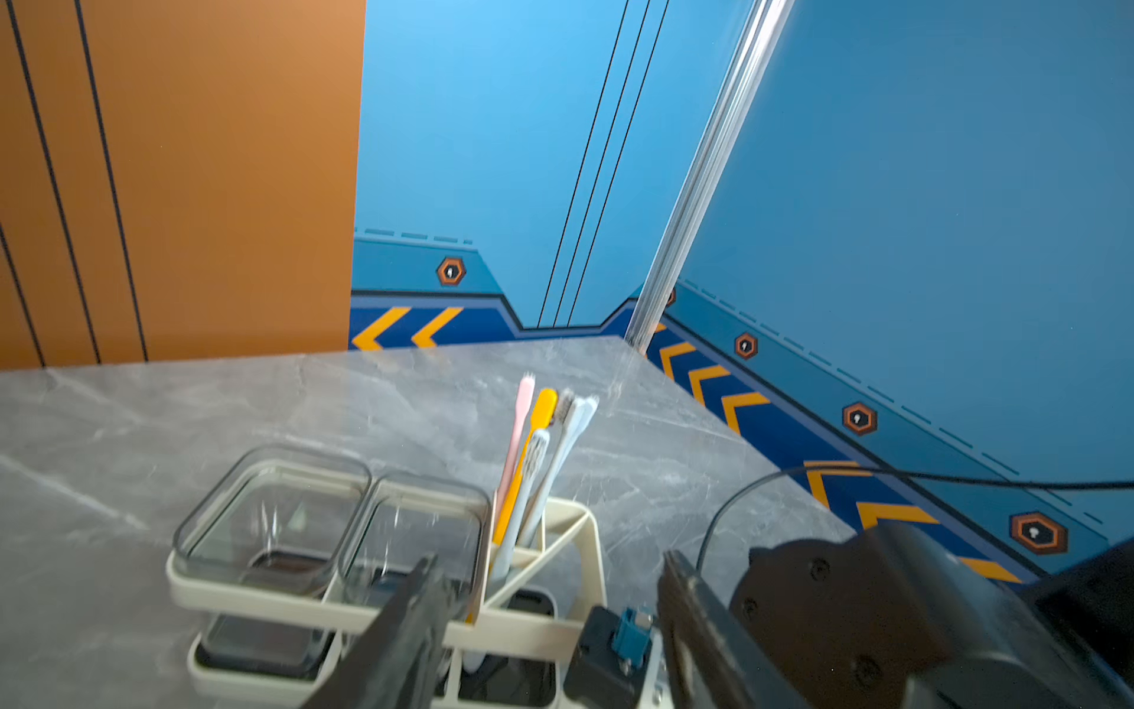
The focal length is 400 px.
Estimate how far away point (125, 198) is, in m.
0.369
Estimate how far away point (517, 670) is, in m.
0.274
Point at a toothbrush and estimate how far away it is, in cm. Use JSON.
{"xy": [585, 407], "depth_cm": 24.9}
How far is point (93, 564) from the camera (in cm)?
26.8
